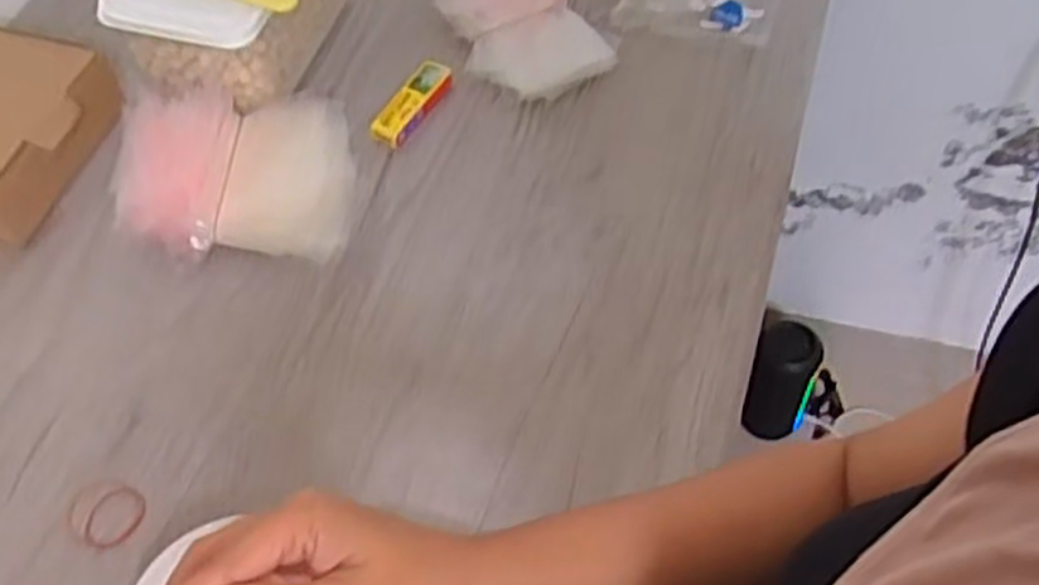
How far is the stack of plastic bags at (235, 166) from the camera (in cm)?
70.8
